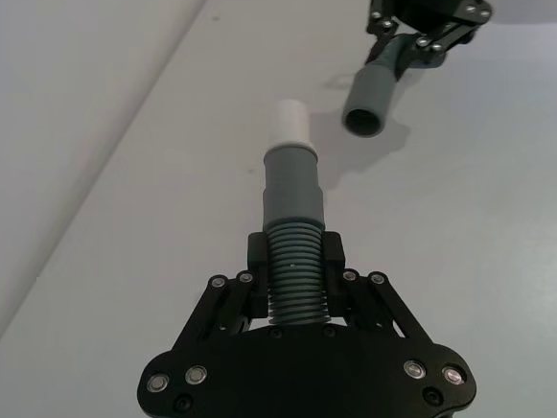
From the lens, the ribbing located at x=295, y=273 is about 14.8 cm away.
The z-distance from the camera to the point at x=25, y=202 is 30.9 cm.
From the ribbing located at x=295, y=273 to the point at x=507, y=83 it is 33.2 cm.
The point at x=500, y=283 and the point at x=507, y=83 differ in depth, and the closer of them is the point at x=500, y=283.
Depth-wise, of the point at x=444, y=18 and the point at x=458, y=371, the nearer is the point at x=458, y=371.
For the point at x=88, y=243 versus the point at x=306, y=170, closer to the camera is the point at x=306, y=170.
Between the point at x=25, y=202 and the point at x=444, y=18, the distance is 35.0 cm.
